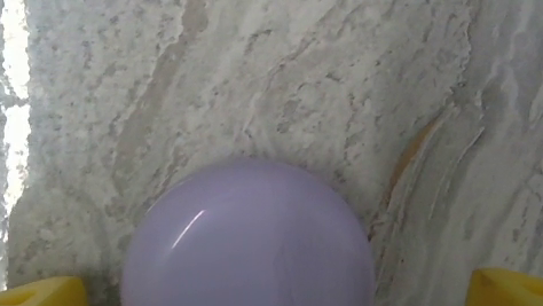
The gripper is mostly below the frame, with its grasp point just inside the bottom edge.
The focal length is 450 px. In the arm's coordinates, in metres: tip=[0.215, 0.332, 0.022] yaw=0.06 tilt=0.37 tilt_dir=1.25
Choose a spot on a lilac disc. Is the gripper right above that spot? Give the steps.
Lilac disc: pixel (249, 289)
Where the gripper would land: (276, 293)
Offset right in the picture ≈ -0.007 m
Offset up in the picture ≈ 0.006 m
Picture right, in the arm's axes = (cos(yaw), sin(yaw)) = (cos(0.06), sin(0.06)) = (0.998, 0.060)
Picture up, in the arm's axes = (-sin(yaw), cos(yaw)) = (-0.060, 0.998)
Move = offset right * picture right + offset up * picture up = -0.007 * (0.998, 0.060) + 0.006 * (-0.060, 0.998) = (-0.007, 0.006) m
New position = tip + move = (0.215, 0.332) + (-0.007, 0.006) = (0.208, 0.338) m
Length of the move = sqrt((-0.007)^2 + 0.006^2) = 0.009 m
Lined up (within 0.02 m)? 0.009 < 0.02, so yes
